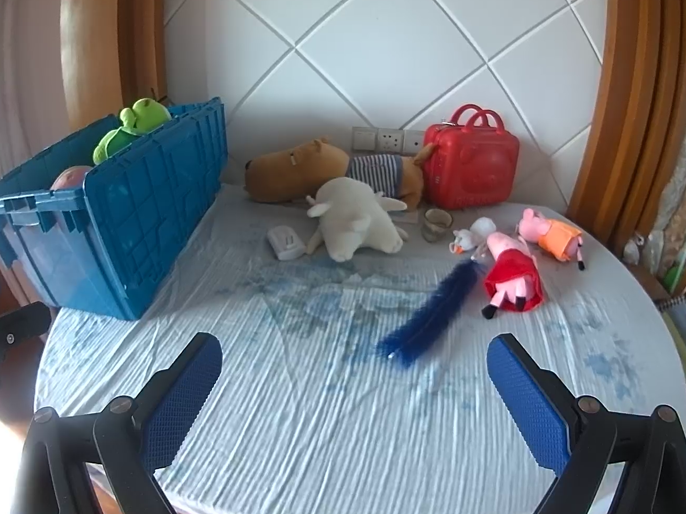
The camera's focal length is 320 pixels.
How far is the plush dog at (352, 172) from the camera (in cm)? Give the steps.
Real size ≈ 49.2 cm
Opposite edges: (245, 167), (422, 176)
Size in the image = √((422 - 245)² + (176 - 167)²) = 177 px
Depth = focal length · real size / size in the image = 320 · 49.2 / 177 = 88.9 cm
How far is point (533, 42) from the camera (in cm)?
78.5
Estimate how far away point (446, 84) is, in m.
0.900
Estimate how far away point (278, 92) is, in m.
0.921
